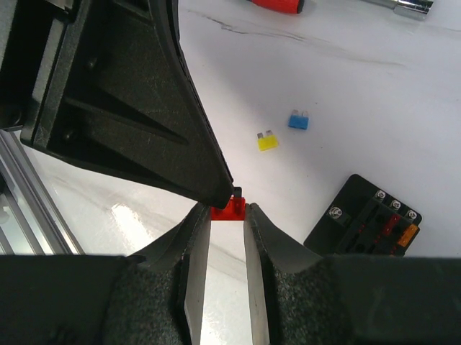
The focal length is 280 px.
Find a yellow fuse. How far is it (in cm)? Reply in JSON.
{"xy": [268, 141], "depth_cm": 28.5}
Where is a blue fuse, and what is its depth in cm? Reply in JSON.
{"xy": [298, 121], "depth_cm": 28.4}
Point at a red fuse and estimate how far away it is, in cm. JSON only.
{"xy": [234, 211], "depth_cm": 14.8}
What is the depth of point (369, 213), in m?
0.24
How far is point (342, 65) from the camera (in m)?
0.29
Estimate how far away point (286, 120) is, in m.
0.29
